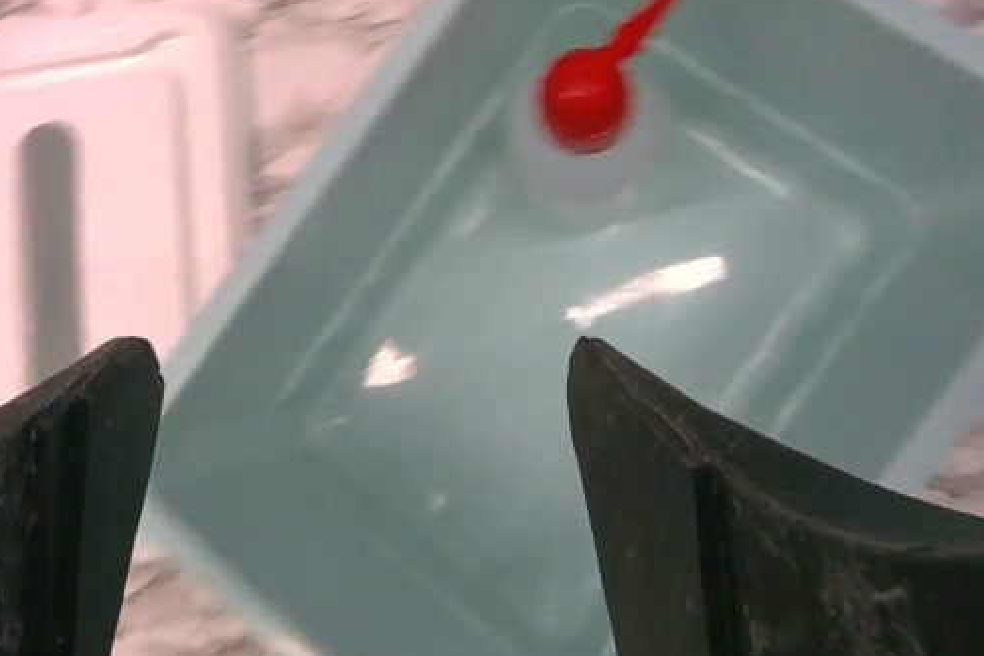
**Question:** Would the fingertips stop short of the teal tub at pixel (842,269) with the gripper advancing 40 cm? Yes or no?
**Answer:** No.

**Question:** For reaching the teal tub at pixel (842,269), does the white squeeze bottle at pixel (585,121) go up or down in the picture?
**Answer:** Down.

**Question:** In terms of the image's left and right, which way does the white squeeze bottle at pixel (585,121) go to reach the teal tub at pixel (842,269)?
**Answer:** Right.

**Question:** Would moving the gripper ahead by 8 cm leave its fingertips short of the white squeeze bottle at pixel (585,121)? Yes or no?
**Answer:** Yes.

